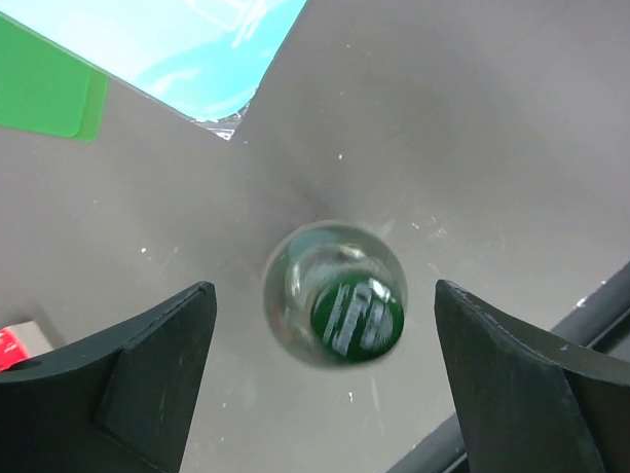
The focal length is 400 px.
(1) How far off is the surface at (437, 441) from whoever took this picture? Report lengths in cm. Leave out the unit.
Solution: 28.3
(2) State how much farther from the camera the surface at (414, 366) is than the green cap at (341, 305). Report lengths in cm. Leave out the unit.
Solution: 17.1
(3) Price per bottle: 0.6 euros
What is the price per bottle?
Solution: 0.6 euros
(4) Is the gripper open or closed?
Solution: Open
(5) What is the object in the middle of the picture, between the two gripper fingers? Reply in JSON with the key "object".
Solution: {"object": "bottle"}
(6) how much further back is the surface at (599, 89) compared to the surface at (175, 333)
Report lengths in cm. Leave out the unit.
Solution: 18.8
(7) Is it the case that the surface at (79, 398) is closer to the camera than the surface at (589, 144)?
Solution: yes
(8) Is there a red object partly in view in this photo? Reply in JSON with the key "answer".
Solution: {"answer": "yes"}
